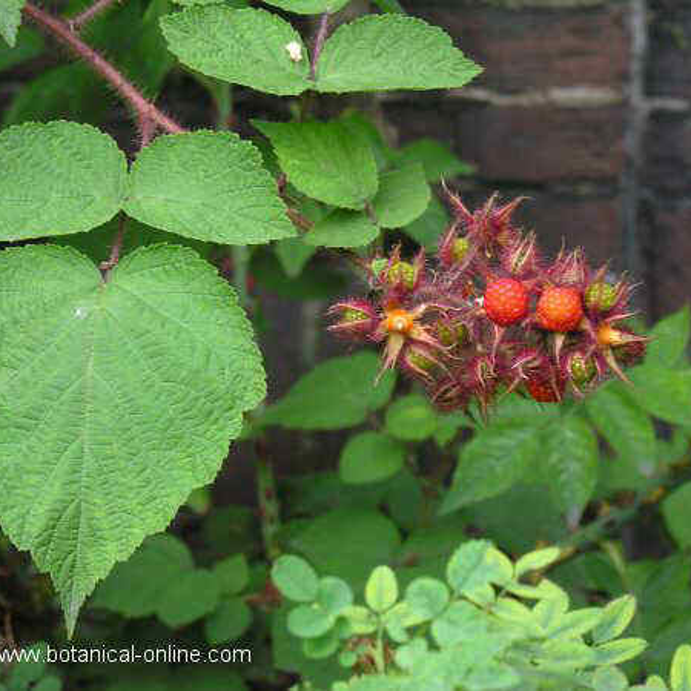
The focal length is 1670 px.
Input: What's the depth to the cluster of berries at (492, 315), in cm? A rough figure will do. Don't use digits.
Output: Forty-four centimetres
Input: Camera distance of the green leaf at (91, 396), in cm? A rough figure will do. Don't use digits.
Output: Forty-four centimetres
Input: How far apart are the cluster of berries at (492, 315) and the green leaf at (91, 396) in real space, point to point, in cm? A rough figure will do. Don't use digits.
Output: Eleven centimetres
Input: Could you tell me how long the cluster of berries at (492, 315) is in the real world, in cm? A rough figure will do. Don't use digits.
Output: Eight centimetres
